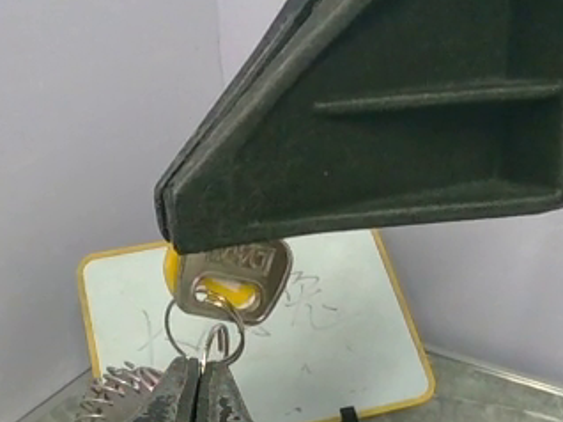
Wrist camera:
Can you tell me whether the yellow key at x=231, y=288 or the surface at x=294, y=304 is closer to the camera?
the yellow key at x=231, y=288
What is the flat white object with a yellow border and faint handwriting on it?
It is a whiteboard with a yellow frame.
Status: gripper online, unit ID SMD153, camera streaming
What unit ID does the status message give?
The unit ID is SMD153.
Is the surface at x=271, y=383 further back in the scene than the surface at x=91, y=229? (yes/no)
no
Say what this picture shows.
The picture shows a dark gripper finger by a key on a ring, with a yellow-framed whiteboard behind.
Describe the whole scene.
A dark gripper finger reaches in from the upper right, next to a metal key head with yellow showing behind it and a ring through its hole. A coiled cord is at the bottom left, and a yellow-framed whiteboard with faint writing is in the background. Pale walls and a mottled grey surface surround it.
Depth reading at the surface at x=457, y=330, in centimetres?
about 76 cm
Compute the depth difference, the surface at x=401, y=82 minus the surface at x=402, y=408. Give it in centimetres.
about -51 cm
